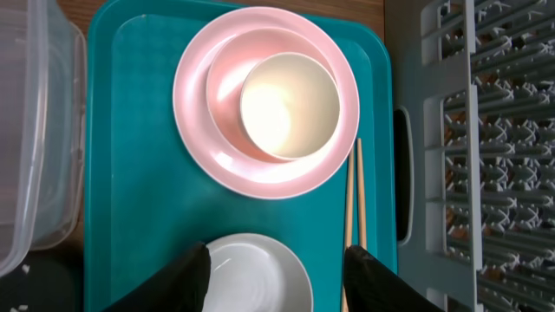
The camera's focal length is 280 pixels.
Answer up or down. In the frame, which way is the pale-pink plate at pixel <258, 178> from the pink bowl at pixel <263, 42>?

down

In the camera view, which horizontal direction from the pale-pink plate at pixel <258, 178> is the gripper in?

right

Is it necessary for the small white cup to move right to become aligned with the motionless gripper? Return a boolean.

false

If the goal is to move the gripper away from the pink bowl at pixel <263, 42>, is the correct sideways direction left or right?

right

To reach the small white cup, which vertical direction in the picture must the pink bowl at pixel <263, 42> travel?

down

Moving the gripper 7 centimetres ahead, are its fingertips carried past the pale-pink plate at pixel <258, 178>? Return a boolean.

false

